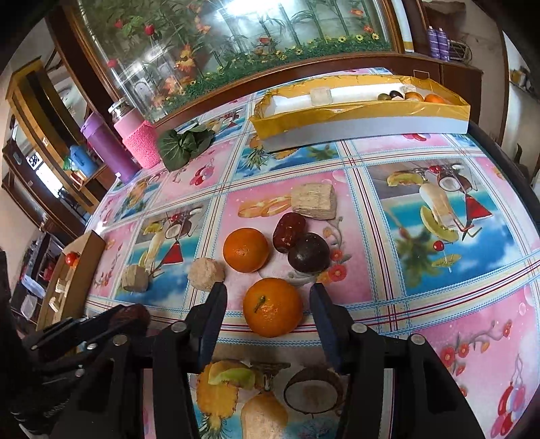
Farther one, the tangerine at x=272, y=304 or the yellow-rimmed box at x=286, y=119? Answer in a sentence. Of the tangerine at x=272, y=304 and the yellow-rimmed box at x=286, y=119, the more remote from the camera is the yellow-rimmed box.
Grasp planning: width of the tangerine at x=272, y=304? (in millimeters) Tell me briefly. The width of the tangerine at x=272, y=304 is 34mm.
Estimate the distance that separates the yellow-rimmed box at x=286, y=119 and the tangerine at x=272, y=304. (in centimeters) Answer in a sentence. The segment joining the yellow-rimmed box at x=286, y=119 and the tangerine at x=272, y=304 has a length of 18.6cm.
